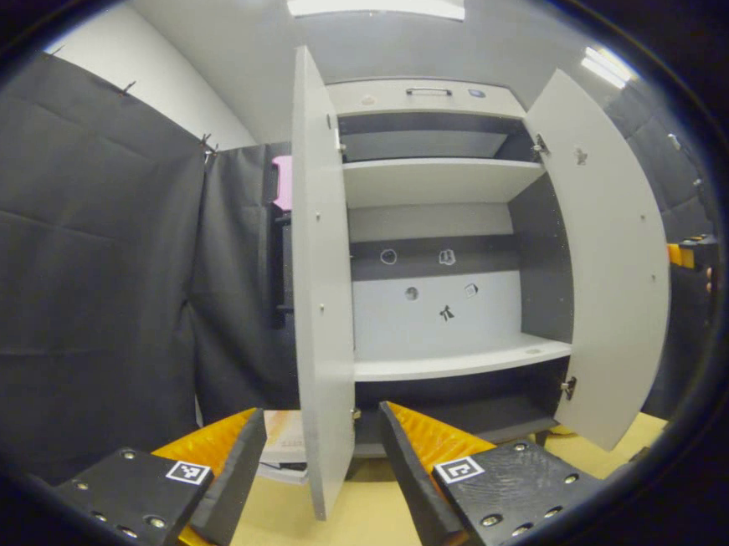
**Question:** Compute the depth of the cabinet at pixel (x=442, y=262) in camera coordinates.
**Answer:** 0.758 m.

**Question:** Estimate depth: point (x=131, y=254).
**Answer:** 0.635 m.

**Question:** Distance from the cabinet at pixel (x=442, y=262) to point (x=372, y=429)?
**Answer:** 0.537 m.

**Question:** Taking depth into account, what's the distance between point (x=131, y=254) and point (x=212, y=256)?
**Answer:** 0.357 m.

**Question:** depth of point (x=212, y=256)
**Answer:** 0.962 m.

